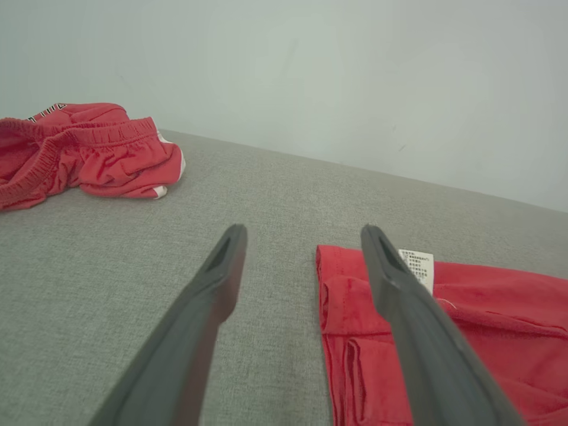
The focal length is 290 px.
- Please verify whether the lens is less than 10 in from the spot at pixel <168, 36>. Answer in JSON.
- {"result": false}
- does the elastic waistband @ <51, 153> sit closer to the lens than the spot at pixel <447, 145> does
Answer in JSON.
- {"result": true}
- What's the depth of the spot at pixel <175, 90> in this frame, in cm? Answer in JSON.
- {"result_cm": 58.1}
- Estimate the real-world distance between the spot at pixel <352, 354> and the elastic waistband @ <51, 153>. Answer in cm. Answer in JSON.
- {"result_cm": 29.8}
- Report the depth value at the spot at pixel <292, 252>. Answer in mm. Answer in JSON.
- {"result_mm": 241}
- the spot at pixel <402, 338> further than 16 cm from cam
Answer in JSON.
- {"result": false}
